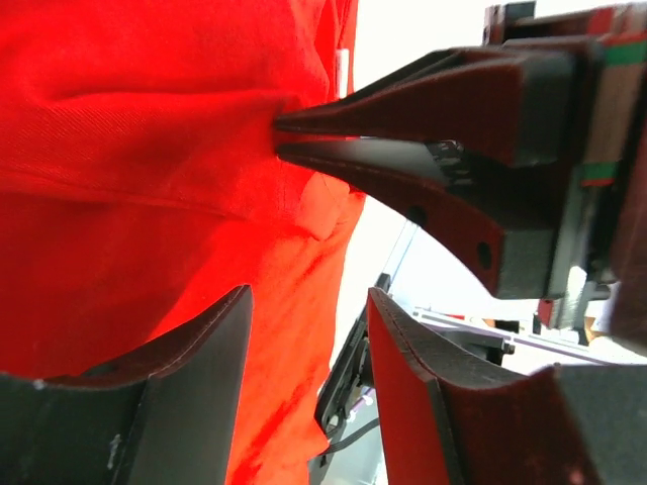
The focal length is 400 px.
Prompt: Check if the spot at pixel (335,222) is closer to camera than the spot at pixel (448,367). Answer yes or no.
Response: no

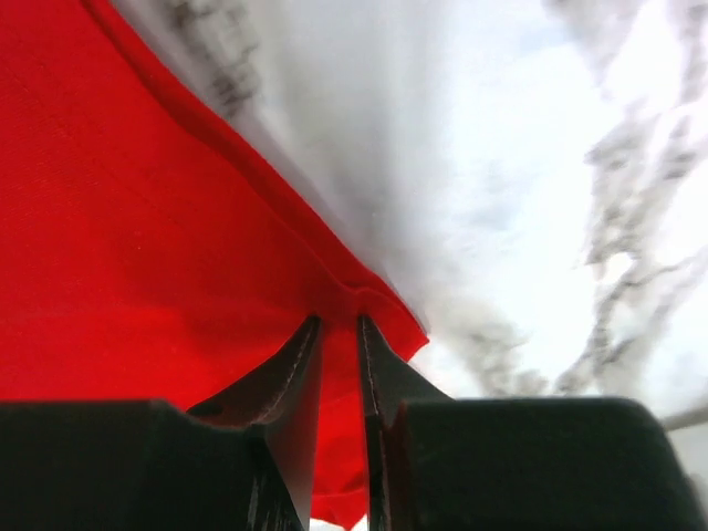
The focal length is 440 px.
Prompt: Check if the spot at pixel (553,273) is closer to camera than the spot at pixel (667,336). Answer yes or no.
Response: yes

